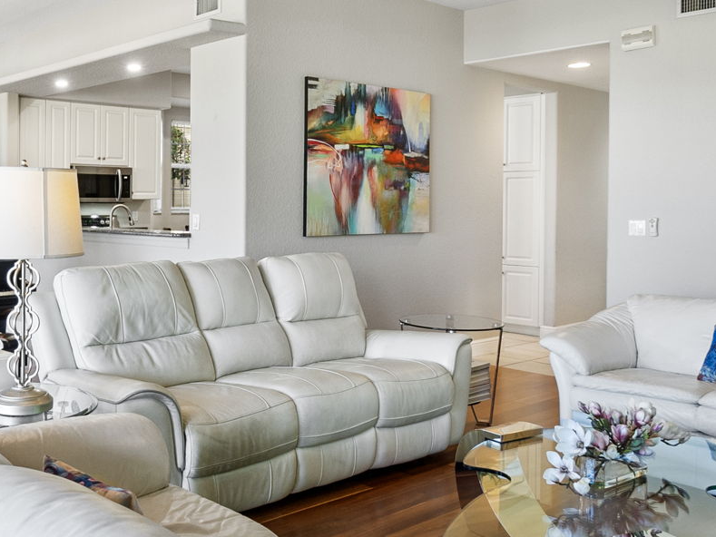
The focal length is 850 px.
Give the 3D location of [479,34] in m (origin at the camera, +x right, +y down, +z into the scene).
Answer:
(0.87, -1.78, 6.57)

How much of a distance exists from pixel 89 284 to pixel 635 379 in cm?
250

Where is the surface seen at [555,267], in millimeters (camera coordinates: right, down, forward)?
(1674, -37, 8008)

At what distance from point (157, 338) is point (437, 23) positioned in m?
3.79

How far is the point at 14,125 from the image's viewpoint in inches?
283

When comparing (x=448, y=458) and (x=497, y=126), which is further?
(x=497, y=126)

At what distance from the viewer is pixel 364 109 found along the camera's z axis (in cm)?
573

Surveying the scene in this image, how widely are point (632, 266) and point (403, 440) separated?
270 cm

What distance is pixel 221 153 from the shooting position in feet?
16.9

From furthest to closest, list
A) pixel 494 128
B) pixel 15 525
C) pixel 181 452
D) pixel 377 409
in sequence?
1. pixel 494 128
2. pixel 377 409
3. pixel 181 452
4. pixel 15 525

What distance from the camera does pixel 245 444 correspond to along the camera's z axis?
3182mm

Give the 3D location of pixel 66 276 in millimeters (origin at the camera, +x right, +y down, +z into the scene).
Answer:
(-1241, 34, 3427)

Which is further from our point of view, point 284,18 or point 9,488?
point 284,18

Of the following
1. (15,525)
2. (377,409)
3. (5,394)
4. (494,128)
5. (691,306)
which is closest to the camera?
(15,525)

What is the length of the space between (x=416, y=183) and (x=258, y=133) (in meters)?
1.49

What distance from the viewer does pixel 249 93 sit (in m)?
4.96

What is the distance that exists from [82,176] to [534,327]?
4.40m

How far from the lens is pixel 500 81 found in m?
7.05

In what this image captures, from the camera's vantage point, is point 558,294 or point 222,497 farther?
point 558,294

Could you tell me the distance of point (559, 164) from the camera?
26.2 ft

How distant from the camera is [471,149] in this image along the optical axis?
6.73 metres

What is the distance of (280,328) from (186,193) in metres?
5.42

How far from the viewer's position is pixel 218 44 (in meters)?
5.13
